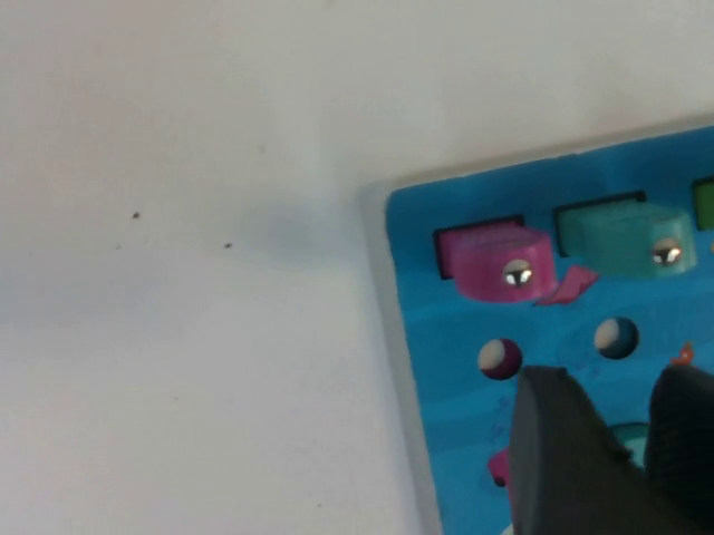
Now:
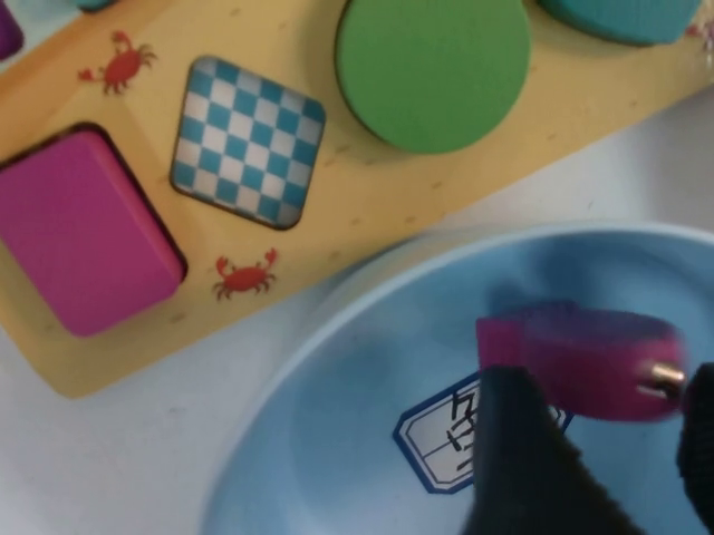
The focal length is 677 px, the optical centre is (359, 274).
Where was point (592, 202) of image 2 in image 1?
out of view
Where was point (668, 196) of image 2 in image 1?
out of view
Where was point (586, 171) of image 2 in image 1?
out of view
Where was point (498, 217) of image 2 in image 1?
out of view
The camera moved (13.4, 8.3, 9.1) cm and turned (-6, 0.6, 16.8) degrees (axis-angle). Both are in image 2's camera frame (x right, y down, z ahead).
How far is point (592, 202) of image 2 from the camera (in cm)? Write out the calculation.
Same point in image 1: out of view, so can't triangulate
Depth by eye ≈ 15.0 cm
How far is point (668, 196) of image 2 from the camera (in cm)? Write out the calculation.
Same point in image 1: out of view, so can't triangulate
Depth by eye ≈ 15.1 cm
